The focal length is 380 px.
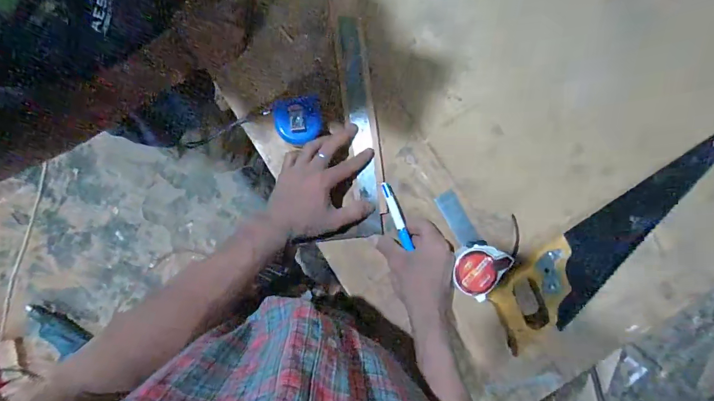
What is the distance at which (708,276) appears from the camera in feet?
1.75

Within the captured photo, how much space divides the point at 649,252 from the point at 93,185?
1.56 metres

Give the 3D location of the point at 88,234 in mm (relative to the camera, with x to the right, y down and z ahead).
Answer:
(-960, 120, 1336)

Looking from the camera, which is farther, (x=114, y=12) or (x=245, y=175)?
(x=245, y=175)

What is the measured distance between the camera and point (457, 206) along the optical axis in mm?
533

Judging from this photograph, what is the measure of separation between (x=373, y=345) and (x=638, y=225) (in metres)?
0.41

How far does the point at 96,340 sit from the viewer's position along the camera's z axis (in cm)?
133.2

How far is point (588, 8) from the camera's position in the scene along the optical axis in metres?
0.55

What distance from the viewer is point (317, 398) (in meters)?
0.26

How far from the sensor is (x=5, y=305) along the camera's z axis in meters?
1.32

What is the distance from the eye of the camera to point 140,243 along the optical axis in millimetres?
1350

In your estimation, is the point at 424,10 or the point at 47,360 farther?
the point at 47,360

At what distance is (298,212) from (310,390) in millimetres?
256

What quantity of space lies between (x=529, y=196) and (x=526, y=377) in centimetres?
25.2

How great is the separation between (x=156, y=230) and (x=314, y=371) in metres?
1.27

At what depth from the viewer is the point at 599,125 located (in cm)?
53.2

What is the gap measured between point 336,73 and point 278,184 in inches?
6.90

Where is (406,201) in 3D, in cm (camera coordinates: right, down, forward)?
(6.9, 0.1, 52.7)

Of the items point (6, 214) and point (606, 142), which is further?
point (6, 214)

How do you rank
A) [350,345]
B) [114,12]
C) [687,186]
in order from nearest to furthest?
[350,345]
[114,12]
[687,186]

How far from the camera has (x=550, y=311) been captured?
1.669ft

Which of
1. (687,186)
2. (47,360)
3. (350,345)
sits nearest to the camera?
(350,345)

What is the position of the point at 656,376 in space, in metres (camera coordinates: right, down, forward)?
(1.040, 0.611, 1.334)
